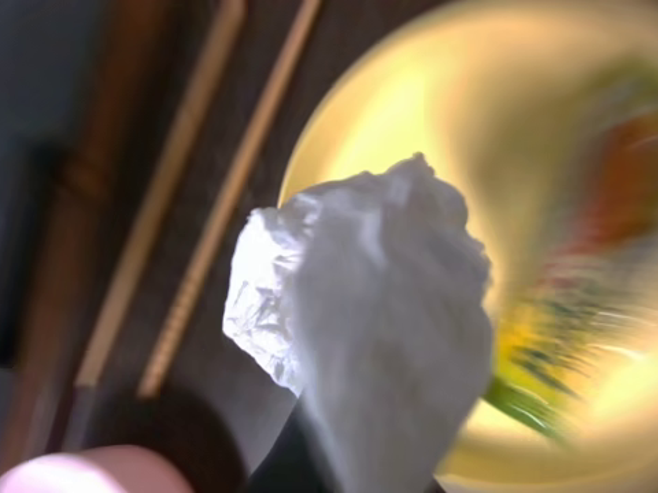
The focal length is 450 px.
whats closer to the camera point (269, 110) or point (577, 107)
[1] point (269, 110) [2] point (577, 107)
2
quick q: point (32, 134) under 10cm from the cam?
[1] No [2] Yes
1
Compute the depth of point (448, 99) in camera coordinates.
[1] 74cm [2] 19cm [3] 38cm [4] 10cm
2
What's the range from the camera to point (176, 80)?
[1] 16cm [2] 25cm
2
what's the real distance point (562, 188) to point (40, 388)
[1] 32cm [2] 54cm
1
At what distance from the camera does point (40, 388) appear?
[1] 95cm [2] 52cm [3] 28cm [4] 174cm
3
